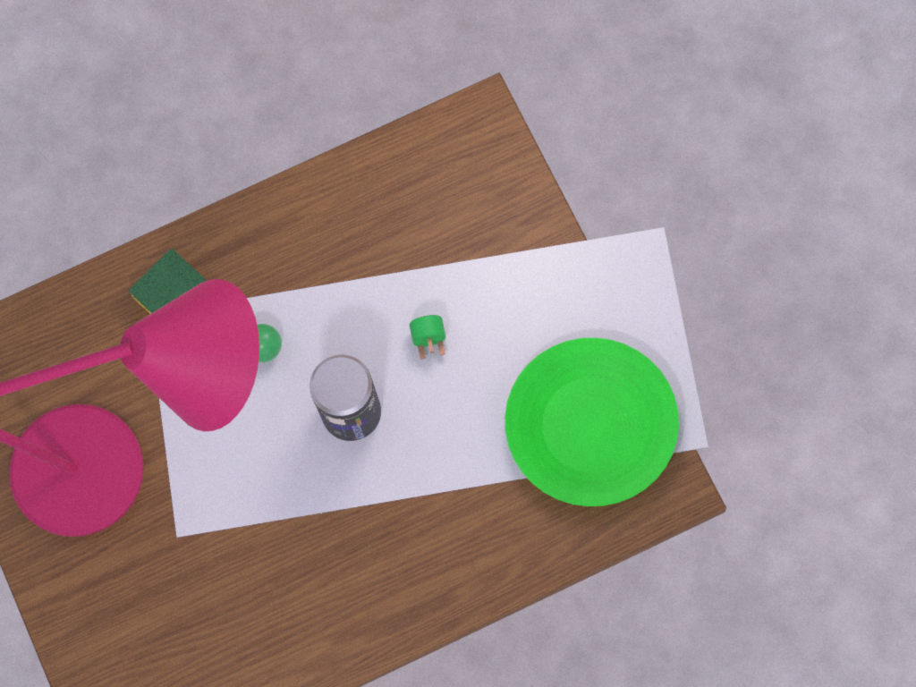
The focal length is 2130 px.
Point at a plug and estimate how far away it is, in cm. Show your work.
Pixel: (428, 334)
Endpoints: (424, 316), (431, 352)
Size in pixels = √((431 − 424)² + (352 − 316)²) = 37 px
Physical size ≈ 4.1 cm
Depth = focal length × physical size / size in pixels = 2130 × 4.1 / 37 = 236.0 cm
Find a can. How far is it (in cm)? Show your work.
Pixel: (345, 397)
Endpoints: (316, 407), (374, 388)
Size in pixels = √((374 − 316)² + (407 − 388)²) = 61 px
Physical size ≈ 6.3 cm
Depth = focal length × physical size / size in pixels = 2130 × 6.3 / 61 = 220.0 cm
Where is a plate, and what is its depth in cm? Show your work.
Pixel: (591, 421)
Endpoints: (504, 421), (678, 421)
Size in pixels = 678 − 504 = 174 px
Physical size ≈ 18.7 cm
Depth = focal length × physical size / size in pixels = 2130 × 18.7 / 174 = 228.9 cm
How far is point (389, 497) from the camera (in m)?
2.307
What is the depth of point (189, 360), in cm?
193.9
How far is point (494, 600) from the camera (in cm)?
227.2
